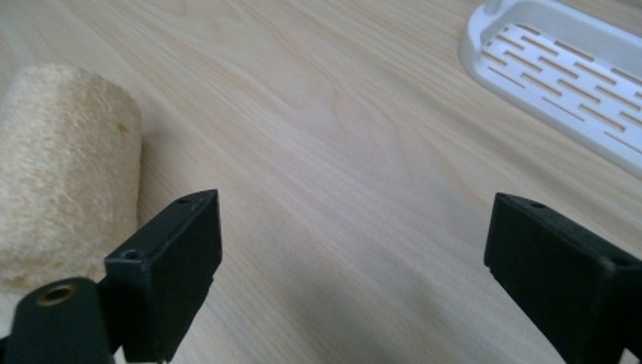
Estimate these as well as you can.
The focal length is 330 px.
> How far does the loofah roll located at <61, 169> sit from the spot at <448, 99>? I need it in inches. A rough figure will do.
roughly 7 inches
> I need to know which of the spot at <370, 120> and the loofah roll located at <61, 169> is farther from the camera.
the spot at <370, 120>
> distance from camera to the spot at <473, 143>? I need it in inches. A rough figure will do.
roughly 6 inches
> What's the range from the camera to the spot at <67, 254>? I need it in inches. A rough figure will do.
roughly 4 inches
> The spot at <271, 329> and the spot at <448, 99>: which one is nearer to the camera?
the spot at <271, 329>
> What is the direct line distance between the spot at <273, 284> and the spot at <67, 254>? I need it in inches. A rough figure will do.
roughly 3 inches
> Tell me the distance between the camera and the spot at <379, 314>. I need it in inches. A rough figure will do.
roughly 5 inches
